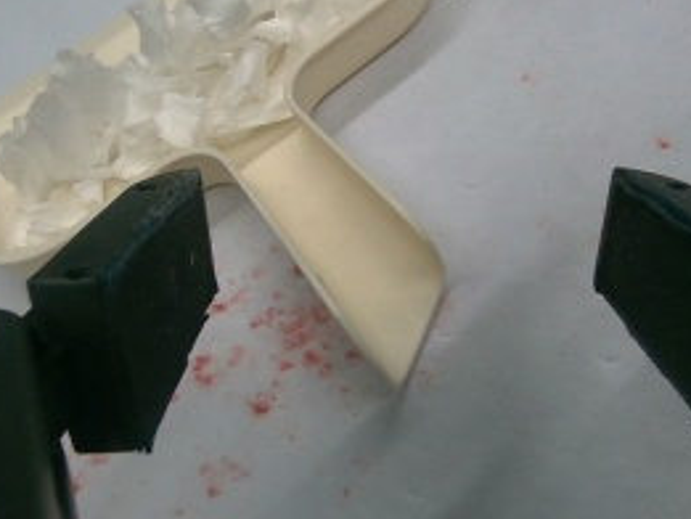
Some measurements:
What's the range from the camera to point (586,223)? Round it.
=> 14 cm.
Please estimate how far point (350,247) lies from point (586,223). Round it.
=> The distance is about 6 cm.
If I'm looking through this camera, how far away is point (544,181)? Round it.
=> Looks like 15 cm.
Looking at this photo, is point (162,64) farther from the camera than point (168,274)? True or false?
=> True
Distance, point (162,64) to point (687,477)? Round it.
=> Best guess: 17 cm.
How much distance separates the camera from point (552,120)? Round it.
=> Its depth is about 15 cm.
